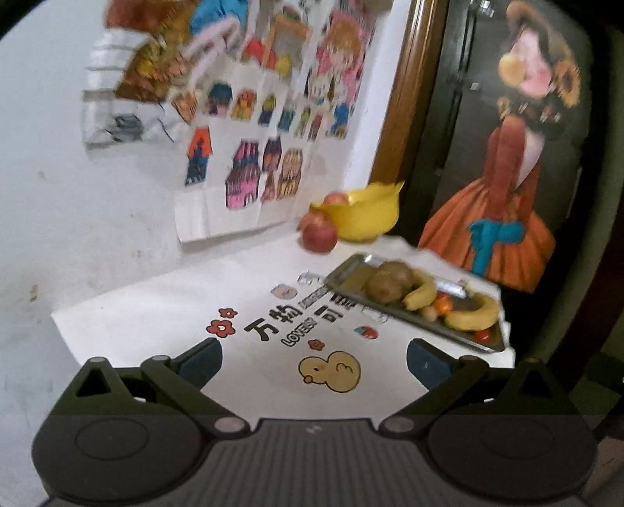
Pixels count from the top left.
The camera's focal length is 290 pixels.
Operator: Measure how far the point at (397,227) and the point at (234,342) are from each other. Measure in centimeters. Round it. Return JSON.
Robot: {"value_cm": 86}
Operator: Between the point at (402,144) and the point at (244,318), which is nearer the lens? Return JSON.
Robot: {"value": "point at (244,318)"}
Operator: The point at (397,227) is how far from the camera in centimeters? Round it. Return JSON.
Robot: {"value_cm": 102}
